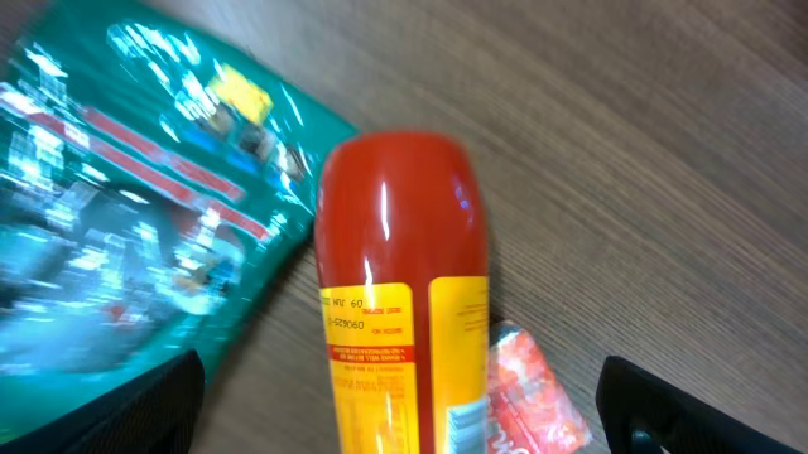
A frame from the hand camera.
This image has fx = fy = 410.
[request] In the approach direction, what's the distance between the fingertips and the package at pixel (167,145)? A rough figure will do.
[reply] That'd be 0.09m.
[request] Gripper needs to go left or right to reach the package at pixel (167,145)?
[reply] Easy: left.
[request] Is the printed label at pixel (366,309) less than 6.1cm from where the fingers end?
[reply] Yes.
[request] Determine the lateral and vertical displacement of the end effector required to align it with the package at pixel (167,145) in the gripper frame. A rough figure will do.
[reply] Move 0.09m to the left and 0.03m up.
